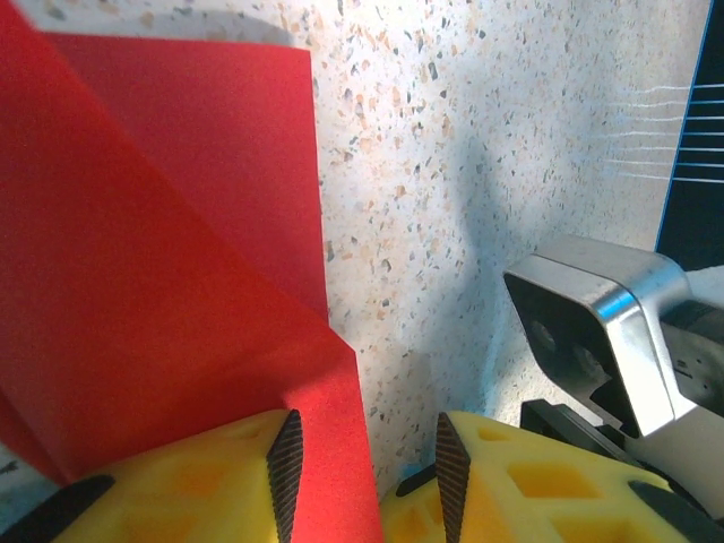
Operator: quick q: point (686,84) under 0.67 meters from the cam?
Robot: Yes.
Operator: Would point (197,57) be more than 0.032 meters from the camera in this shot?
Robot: Yes.
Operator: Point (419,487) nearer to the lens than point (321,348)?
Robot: No.
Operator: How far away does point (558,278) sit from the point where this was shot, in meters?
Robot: 0.109
